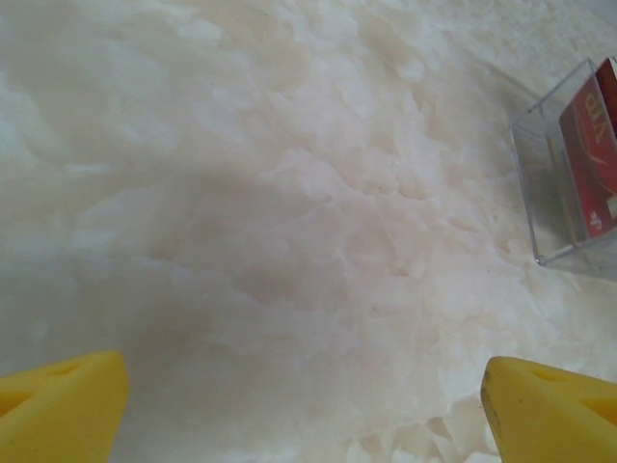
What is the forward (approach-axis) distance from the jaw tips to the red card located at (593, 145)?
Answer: About 14.2 centimeters.
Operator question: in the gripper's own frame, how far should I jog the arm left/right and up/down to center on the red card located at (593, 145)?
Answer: 16.1 centimeters right, 2.5 centimeters up.
